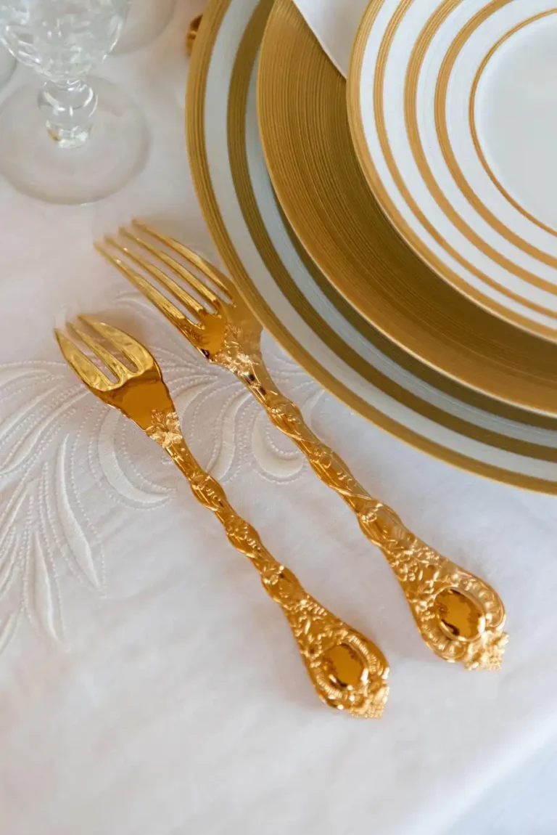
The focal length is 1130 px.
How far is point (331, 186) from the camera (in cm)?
38.5
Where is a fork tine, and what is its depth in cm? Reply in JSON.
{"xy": [151, 293], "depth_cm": 41.6}
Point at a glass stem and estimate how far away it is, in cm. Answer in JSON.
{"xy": [67, 111], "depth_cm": 44.3}
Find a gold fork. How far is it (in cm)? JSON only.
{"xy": [239, 351], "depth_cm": 40.7}
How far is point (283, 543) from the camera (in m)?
0.39
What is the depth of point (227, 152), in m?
0.41
